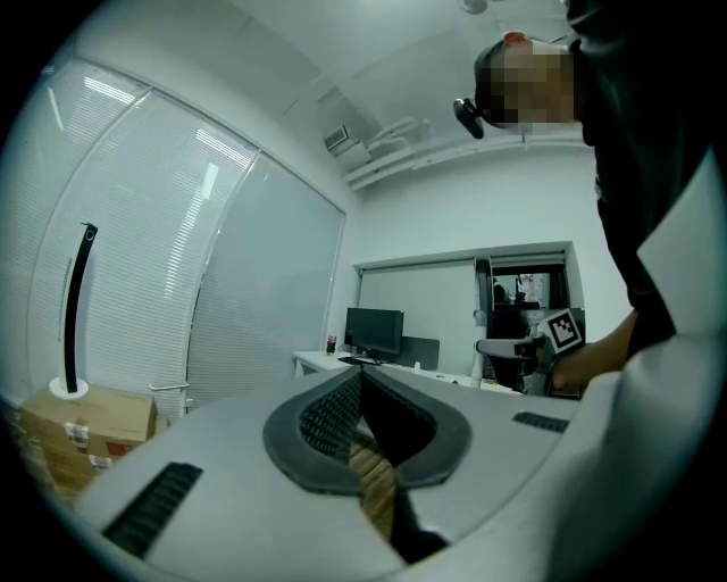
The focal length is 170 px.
Question: which is deeper point (258, 293) or point (304, 238)
Answer: point (304, 238)

Question: Does point (427, 342) appear closer to the camera than point (337, 240) in this picture?
Answer: yes

Question: Which object lies further away from the lens, point (216, 176) or point (277, 164)?
Answer: point (277, 164)

Question: Need depth of point (372, 341) from the camera.
Answer: 145 centimeters

Question: Please give distance of point (372, 341) from point (258, 293).
Answer: 101 centimeters

